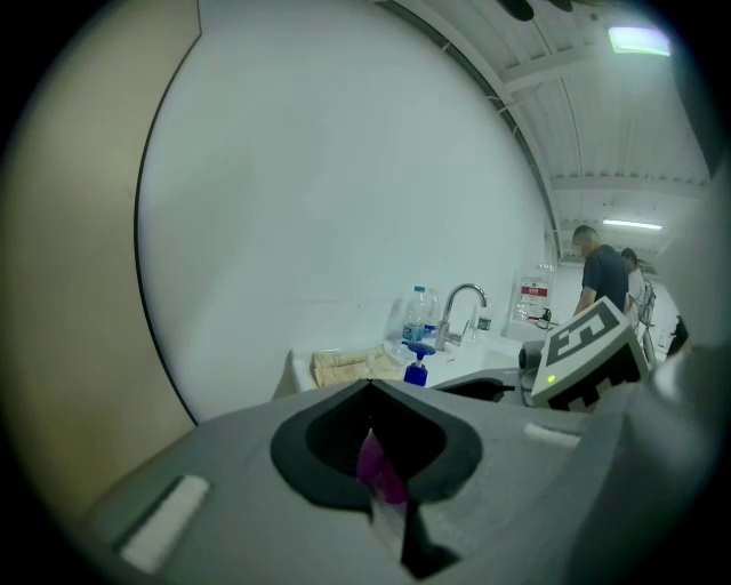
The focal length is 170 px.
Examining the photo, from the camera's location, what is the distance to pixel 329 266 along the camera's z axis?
41.8 centimetres

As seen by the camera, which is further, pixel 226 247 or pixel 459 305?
pixel 459 305

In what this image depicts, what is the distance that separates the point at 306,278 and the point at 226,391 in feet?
1.152

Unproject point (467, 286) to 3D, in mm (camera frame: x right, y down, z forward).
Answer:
(359, -23, 566)

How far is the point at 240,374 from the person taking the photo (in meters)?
0.338

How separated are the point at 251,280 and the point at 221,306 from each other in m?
0.089

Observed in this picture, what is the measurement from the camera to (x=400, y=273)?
53.6 cm

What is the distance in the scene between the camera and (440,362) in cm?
54.9

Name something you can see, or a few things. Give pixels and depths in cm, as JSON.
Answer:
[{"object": "dispenser", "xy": [416, 368], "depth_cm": 21.6}]

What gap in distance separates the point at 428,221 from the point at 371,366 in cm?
50.8

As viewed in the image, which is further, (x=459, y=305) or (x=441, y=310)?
(x=459, y=305)

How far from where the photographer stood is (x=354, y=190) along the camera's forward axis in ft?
1.356

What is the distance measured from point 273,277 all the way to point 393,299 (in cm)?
34.9

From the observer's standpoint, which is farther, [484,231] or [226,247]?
[484,231]

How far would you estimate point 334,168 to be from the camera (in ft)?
1.228

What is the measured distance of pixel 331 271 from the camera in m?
0.423

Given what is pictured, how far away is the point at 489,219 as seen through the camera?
0.811 m

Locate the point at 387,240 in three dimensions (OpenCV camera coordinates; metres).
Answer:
(0.060, -0.154, 0.491)
